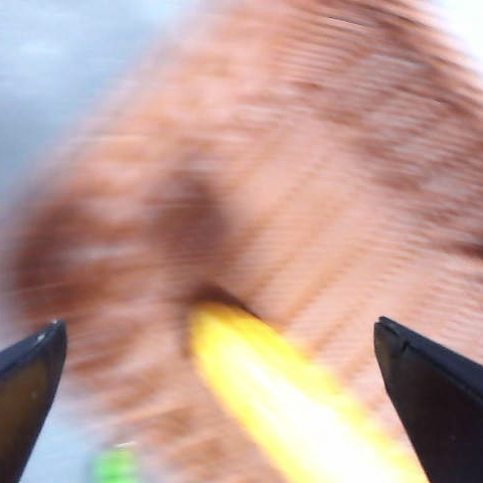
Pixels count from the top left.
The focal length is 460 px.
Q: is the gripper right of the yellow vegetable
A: No
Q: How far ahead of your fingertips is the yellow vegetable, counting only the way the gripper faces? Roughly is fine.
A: 7cm
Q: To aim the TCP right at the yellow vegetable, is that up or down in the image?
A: Down
